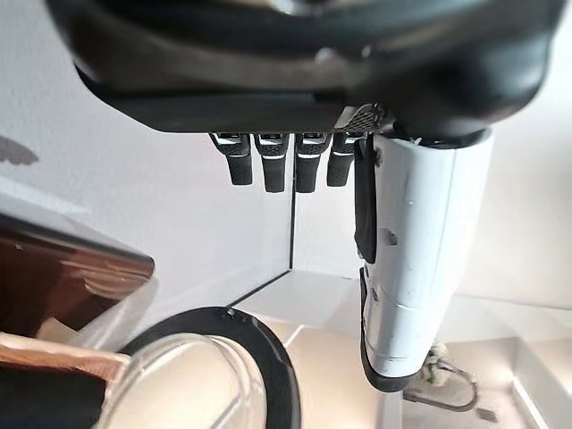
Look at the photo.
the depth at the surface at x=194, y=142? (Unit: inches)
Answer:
41.8 inches
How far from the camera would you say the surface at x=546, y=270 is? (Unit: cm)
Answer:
137.8 centimeters
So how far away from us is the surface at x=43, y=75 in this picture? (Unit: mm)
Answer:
634 millimeters
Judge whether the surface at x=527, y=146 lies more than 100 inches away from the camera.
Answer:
no
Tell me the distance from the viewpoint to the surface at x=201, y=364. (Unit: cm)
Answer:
47.1 centimeters
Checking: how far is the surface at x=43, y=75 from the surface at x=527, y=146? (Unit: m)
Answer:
1.756 meters
